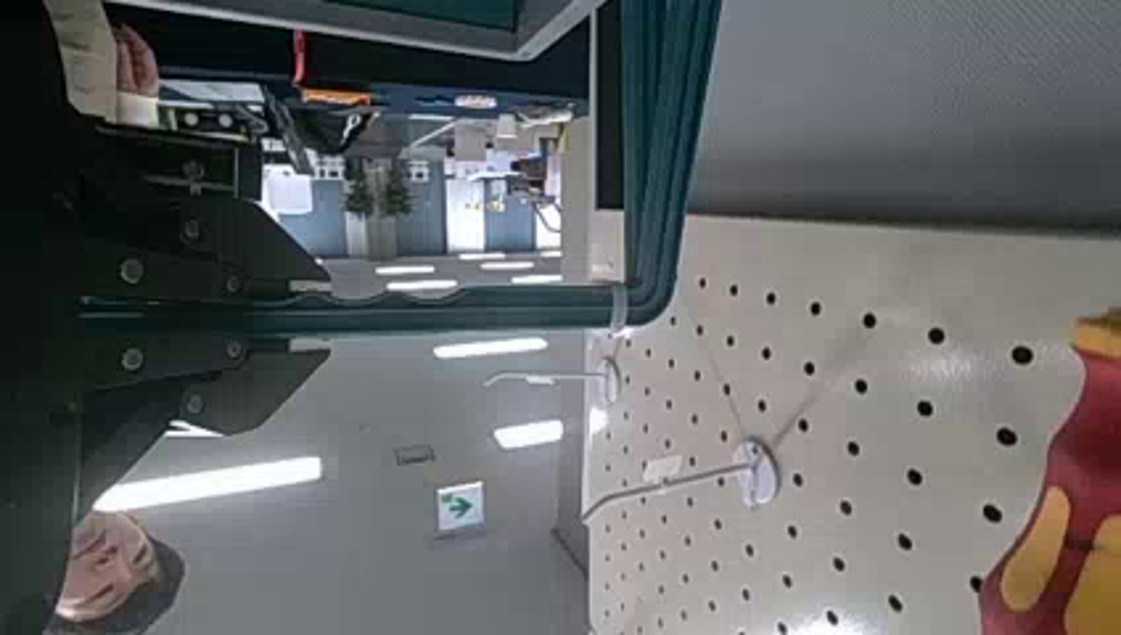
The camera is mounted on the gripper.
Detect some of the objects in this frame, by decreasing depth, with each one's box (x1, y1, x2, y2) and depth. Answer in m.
1. green potted plant: [381, 161, 412, 217], 6.257 m
2. green potted plant: [344, 172, 375, 217], 6.207 m
3. ceiling light: [494, 421, 563, 450], 3.736 m
4. ceiling light: [95, 458, 323, 513], 3.215 m
5. green exit sign: [436, 482, 484, 534], 2.987 m
6. white pegboard: [584, 217, 1121, 635], 0.225 m

